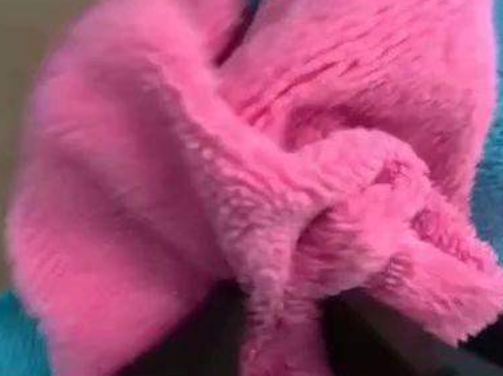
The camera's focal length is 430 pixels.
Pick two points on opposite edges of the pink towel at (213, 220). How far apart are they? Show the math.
True size ~ 10.5 cm
Edge pixels: (8, 220), (469, 220)
Size in pixels = 469 - 8 = 461 px
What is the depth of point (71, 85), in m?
0.09
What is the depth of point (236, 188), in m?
0.08
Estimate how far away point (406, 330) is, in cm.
7.5
